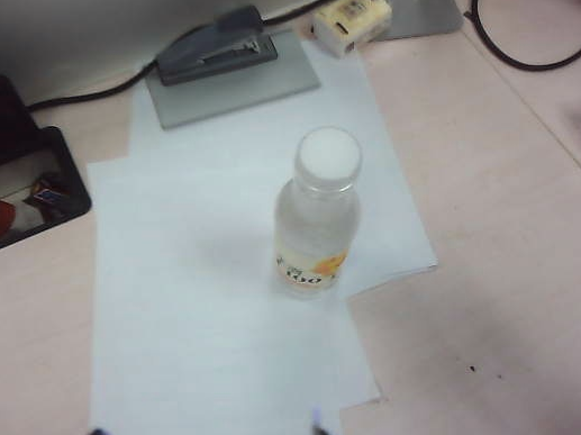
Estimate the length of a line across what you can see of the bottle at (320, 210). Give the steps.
Actual size ≈ 5.9 cm
Endpoints: (275, 209), (358, 212)
Size in the image = sqrt((358 - 275)^2 + (212 - 209)^2) = 83 px
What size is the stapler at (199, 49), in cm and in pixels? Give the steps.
Actual size ≈ 11.7 cm
Endpoints: (157, 61), (262, 32)
Size in the image = sqrt((262 - 157)^2 + (61 - 32)^2) = 109 px
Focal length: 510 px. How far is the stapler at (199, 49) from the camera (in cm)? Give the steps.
Distance = focal length * actual size / size in the image = 510 * 11.7 / 109 = 54.7 cm
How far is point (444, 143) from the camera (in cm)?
54.4
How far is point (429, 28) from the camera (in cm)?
60.4
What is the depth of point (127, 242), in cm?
49.4
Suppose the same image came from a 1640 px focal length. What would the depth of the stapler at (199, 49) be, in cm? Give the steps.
Distance = focal length * actual size / size in the image = 1640 * 11.7 / 109 = 176.0 cm
